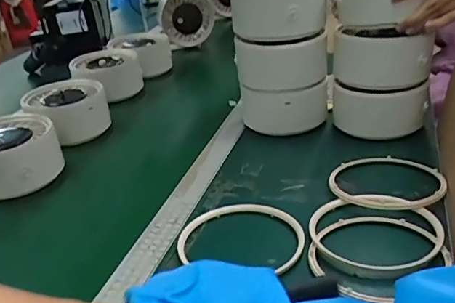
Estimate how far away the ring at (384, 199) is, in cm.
60.4
